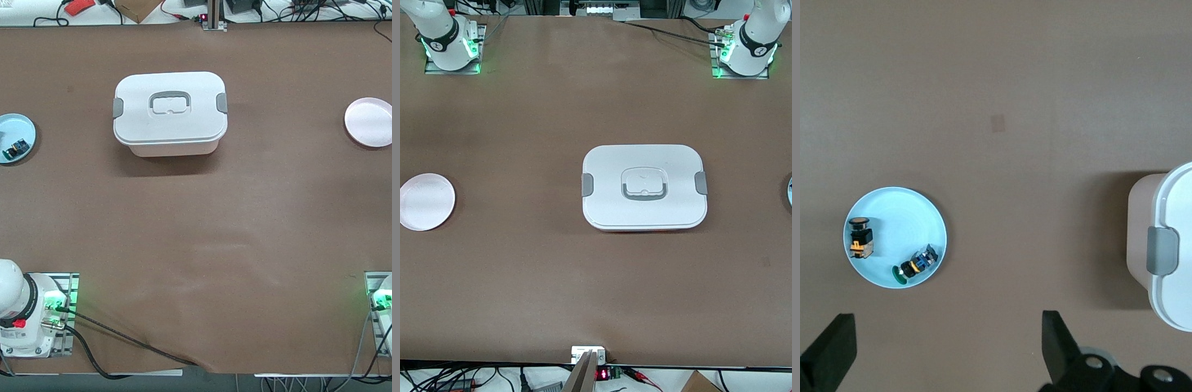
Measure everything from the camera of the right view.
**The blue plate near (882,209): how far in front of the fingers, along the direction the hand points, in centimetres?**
Roughly 40.9 centimetres

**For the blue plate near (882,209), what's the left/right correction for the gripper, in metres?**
Left: 0.150 metres

